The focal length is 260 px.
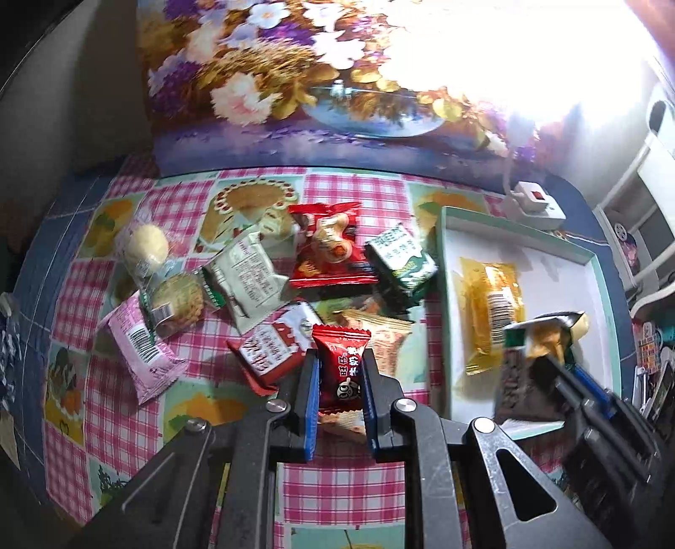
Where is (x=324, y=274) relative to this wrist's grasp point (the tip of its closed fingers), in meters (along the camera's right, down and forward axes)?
(-0.011, -0.048, 0.099)

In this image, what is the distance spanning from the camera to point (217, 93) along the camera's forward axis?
8.74 inches

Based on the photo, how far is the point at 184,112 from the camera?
0.768ft

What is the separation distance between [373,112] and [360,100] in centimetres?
2.2

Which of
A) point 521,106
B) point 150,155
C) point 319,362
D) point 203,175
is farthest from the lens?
point 150,155

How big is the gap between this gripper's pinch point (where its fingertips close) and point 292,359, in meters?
0.068

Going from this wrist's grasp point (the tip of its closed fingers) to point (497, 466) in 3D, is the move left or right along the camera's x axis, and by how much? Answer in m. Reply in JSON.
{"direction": "right", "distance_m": 0.043}

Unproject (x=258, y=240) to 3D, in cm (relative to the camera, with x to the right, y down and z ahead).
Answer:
(-7.6, -4.8, 24.3)

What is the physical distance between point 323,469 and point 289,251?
20.4 cm

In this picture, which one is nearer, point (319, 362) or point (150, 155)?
point (319, 362)

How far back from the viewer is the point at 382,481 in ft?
0.553

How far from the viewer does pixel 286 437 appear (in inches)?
2.74

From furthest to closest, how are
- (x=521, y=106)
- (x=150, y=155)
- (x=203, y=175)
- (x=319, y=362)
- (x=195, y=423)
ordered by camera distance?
(x=150, y=155)
(x=203, y=175)
(x=521, y=106)
(x=319, y=362)
(x=195, y=423)

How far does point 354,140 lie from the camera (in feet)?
0.919

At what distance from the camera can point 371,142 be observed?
28.0 centimetres

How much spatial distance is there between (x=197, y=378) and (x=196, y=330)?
0.046 metres

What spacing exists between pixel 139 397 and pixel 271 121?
1.074 ft

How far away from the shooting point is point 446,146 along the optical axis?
27.4 centimetres

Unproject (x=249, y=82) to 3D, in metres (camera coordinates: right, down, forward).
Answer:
(-0.101, -0.241, 0.217)

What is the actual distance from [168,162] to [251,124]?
0.145 m

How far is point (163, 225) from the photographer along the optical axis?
10.53 inches

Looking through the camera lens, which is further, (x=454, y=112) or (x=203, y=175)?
(x=203, y=175)

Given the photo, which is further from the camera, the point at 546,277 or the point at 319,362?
the point at 546,277

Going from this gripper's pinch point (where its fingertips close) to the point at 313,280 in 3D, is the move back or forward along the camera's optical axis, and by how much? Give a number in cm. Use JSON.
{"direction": "forward", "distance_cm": 9.7}

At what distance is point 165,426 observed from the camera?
175mm

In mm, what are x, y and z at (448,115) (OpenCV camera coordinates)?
(135, -212, 240)

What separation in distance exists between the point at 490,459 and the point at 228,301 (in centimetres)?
22.0
